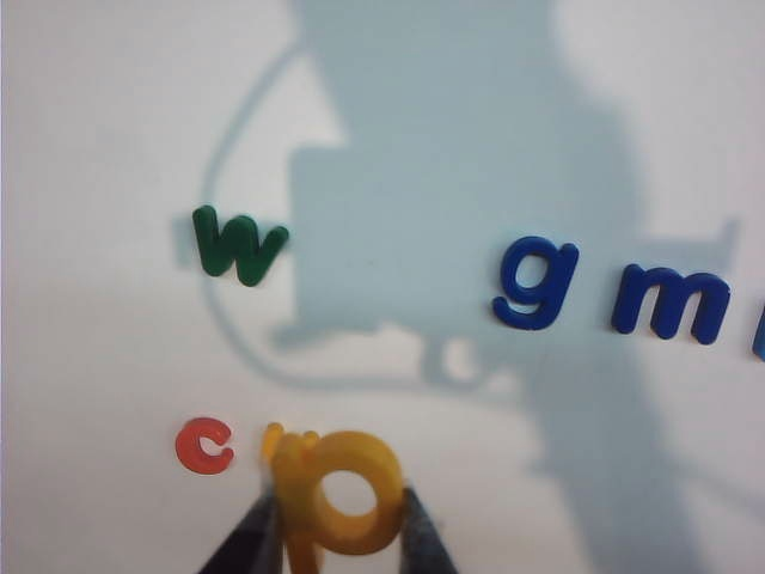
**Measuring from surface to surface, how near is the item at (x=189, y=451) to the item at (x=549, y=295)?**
12 cm.

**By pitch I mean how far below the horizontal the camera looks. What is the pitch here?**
69 deg.

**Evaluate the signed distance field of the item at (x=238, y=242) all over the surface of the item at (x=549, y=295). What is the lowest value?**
7 cm.

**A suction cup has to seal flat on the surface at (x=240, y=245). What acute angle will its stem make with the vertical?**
3 deg.

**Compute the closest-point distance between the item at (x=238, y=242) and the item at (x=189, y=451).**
6 cm.

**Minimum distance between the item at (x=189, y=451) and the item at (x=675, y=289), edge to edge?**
15 cm.

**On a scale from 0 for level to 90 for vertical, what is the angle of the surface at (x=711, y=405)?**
0 deg.

